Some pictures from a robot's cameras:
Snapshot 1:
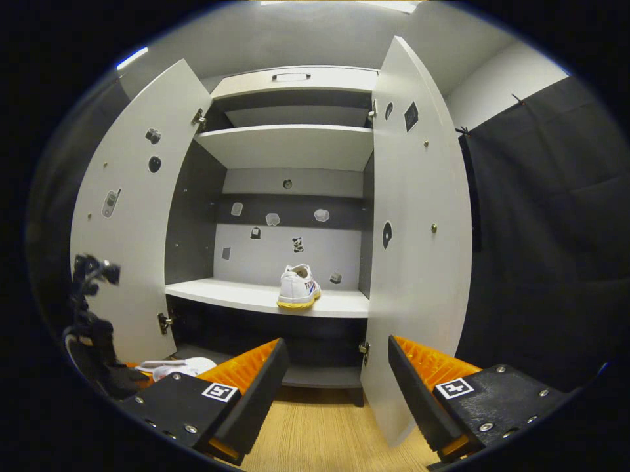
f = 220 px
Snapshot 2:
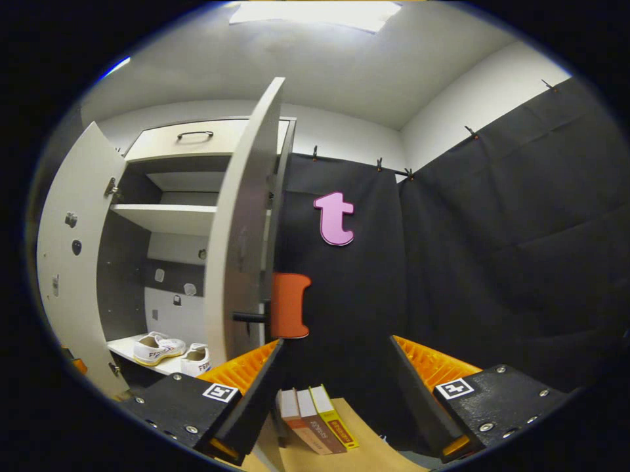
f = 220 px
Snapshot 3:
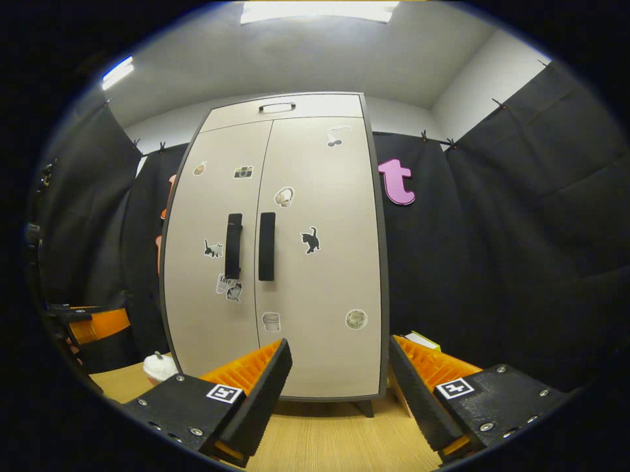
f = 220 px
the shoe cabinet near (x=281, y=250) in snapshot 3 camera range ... 423 mm
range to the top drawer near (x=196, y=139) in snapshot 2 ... 432 mm
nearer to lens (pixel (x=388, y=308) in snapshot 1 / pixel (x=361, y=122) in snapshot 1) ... pixel (x=388, y=308) in snapshot 1
